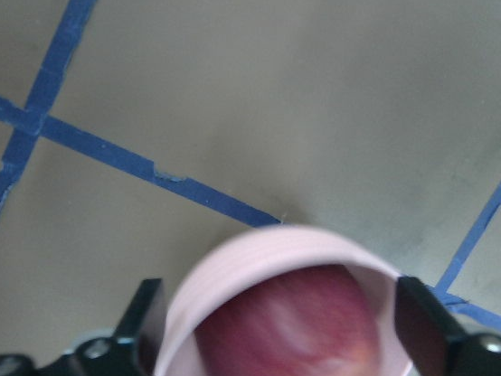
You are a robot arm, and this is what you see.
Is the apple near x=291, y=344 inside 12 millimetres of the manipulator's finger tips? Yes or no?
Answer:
No.
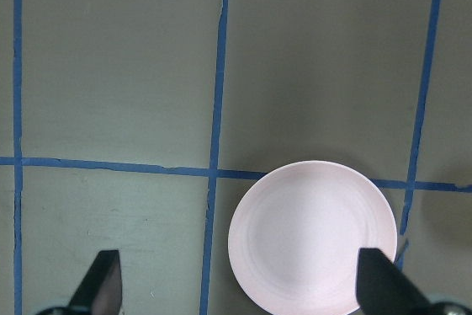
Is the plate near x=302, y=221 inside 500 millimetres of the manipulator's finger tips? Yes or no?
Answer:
Yes.
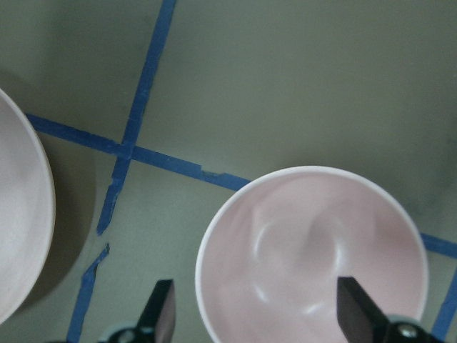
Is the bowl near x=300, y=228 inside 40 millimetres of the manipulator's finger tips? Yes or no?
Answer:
No.
